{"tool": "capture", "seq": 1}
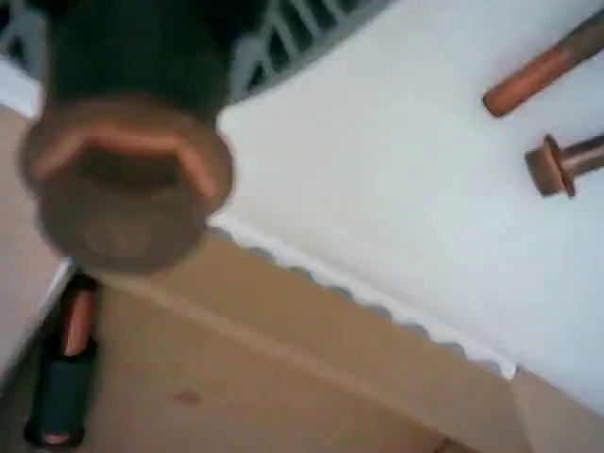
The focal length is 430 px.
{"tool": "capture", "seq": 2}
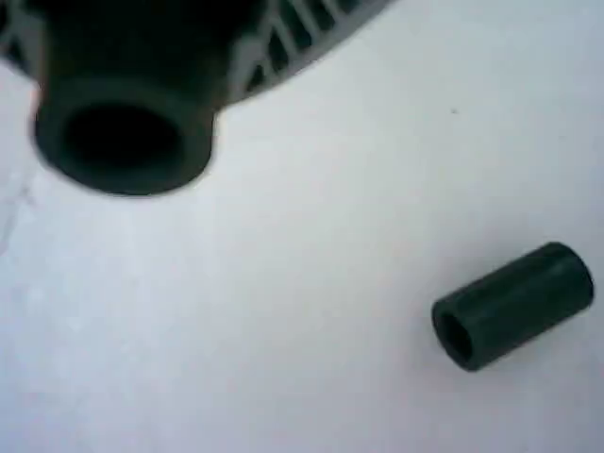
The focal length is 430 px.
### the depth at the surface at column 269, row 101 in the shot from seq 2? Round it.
0.22 metres

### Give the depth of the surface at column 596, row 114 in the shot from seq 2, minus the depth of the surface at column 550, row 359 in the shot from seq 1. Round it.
-0.10 metres

